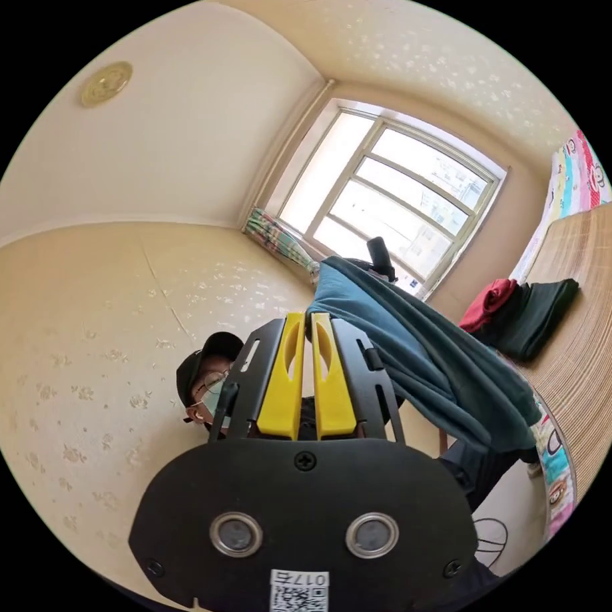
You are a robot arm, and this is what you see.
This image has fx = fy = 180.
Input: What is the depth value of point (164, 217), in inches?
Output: 59.3 inches
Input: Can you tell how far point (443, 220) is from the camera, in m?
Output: 1.409 meters
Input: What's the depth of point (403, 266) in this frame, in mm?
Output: 1661 millimeters
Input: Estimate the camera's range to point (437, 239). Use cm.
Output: 147.5 centimeters
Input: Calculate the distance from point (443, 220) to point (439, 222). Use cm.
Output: 4.7 centimeters
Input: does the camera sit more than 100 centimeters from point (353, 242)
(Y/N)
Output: Y
